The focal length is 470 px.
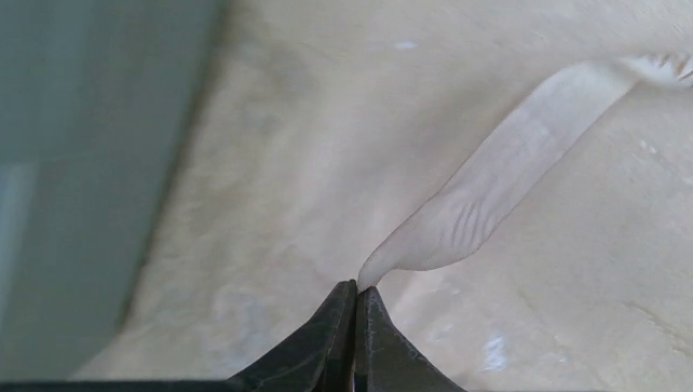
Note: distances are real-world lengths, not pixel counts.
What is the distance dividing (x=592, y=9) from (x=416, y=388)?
0.196m

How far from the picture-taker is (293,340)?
0.313ft

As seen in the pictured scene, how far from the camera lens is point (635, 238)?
210mm

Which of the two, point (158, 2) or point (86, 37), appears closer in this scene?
point (86, 37)

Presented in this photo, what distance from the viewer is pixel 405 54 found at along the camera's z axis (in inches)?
8.82

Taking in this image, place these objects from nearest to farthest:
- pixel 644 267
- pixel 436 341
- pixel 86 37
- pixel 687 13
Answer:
pixel 86 37 < pixel 687 13 < pixel 644 267 < pixel 436 341

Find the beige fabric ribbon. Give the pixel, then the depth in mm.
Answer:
[522,160], 216 mm

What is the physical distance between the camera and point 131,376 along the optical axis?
1.001ft

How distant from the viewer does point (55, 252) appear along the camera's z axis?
182 millimetres

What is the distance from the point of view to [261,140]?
25.1 centimetres

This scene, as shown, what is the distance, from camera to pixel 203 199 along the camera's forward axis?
0.267 meters

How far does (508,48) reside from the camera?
21.1cm

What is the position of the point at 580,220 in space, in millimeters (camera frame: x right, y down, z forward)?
(113, 12, 216)

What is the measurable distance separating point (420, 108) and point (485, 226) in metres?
0.066

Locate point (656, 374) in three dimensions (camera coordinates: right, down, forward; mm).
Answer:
(157, 90, 218)

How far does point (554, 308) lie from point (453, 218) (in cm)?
7.0

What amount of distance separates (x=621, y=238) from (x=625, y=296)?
0.098ft

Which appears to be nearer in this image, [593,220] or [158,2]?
[158,2]
